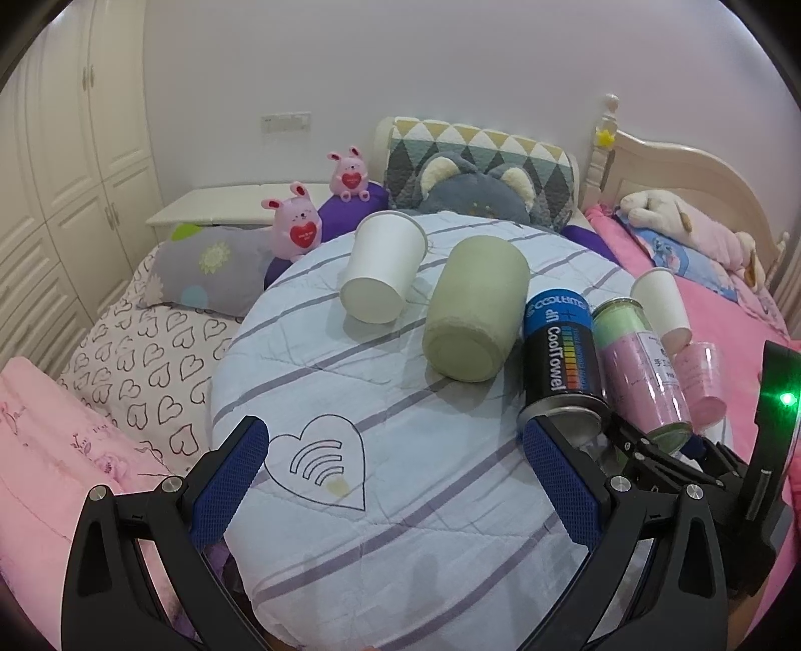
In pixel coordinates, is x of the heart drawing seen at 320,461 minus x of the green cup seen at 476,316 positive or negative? Negative
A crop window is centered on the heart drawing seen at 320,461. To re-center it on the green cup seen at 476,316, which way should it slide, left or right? Right
